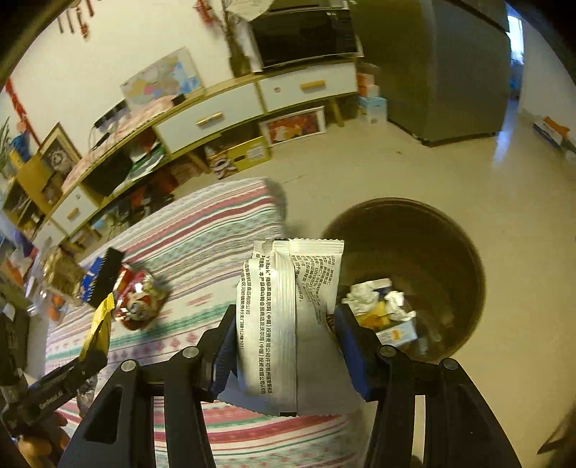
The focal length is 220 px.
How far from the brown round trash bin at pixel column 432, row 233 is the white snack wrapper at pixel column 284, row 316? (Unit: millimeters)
324 millimeters
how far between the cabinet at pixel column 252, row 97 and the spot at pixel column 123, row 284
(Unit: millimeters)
880 millimeters
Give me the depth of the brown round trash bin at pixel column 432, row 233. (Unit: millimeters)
314 millimeters
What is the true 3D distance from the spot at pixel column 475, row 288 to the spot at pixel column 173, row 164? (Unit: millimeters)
1239 millimeters
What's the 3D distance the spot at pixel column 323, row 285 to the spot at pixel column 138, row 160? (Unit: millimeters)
1178 millimeters
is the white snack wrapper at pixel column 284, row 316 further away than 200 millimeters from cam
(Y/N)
N
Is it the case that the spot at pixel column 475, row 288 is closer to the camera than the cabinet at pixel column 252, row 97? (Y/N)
Y
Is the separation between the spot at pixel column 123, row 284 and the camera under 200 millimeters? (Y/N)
N
